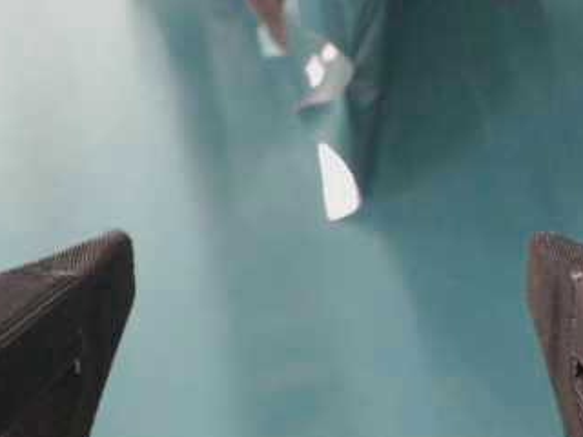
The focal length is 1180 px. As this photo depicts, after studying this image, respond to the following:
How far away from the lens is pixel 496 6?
0.39 metres

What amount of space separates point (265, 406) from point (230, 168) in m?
0.08

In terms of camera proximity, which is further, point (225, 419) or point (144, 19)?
point (144, 19)

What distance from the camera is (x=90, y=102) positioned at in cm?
39.3

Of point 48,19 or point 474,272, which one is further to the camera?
point 48,19

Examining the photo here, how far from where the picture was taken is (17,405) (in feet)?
0.39

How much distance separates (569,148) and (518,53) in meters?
0.04

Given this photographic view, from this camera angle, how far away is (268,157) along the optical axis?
14.99 inches

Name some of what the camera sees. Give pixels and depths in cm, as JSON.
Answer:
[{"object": "silver zip bag", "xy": [339, 37], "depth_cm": 23.3}]

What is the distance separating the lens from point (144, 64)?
15.55 inches

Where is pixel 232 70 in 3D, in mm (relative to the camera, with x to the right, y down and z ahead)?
(-19, -49, 391)

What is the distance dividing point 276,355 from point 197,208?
0.178ft

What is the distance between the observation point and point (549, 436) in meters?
0.35

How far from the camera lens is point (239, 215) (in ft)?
1.23

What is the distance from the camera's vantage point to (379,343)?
360 mm

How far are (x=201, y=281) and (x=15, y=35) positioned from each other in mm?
109

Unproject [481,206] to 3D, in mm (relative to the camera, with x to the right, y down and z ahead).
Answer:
(59, -4, 368)
